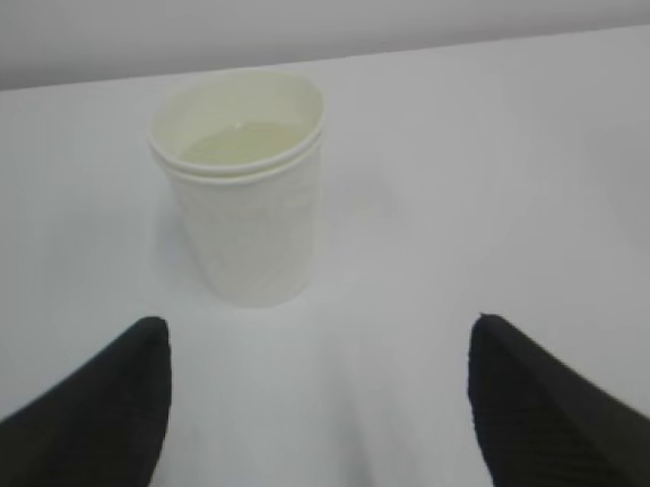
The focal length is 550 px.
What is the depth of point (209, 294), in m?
0.264
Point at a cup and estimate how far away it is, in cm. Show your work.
Position in the image: (235, 141)
Opposite edges: (228, 301), (239, 71)
Apparent size = sqrt((239 - 228)^2 + (301 - 71)^2) = 230 px
True size: about 10.3 cm
Distance from the camera = focal length * true size / apparent size = 550 * 10.3 / 230 = 24.6 cm
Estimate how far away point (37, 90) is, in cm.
42.2
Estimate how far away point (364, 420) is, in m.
0.213
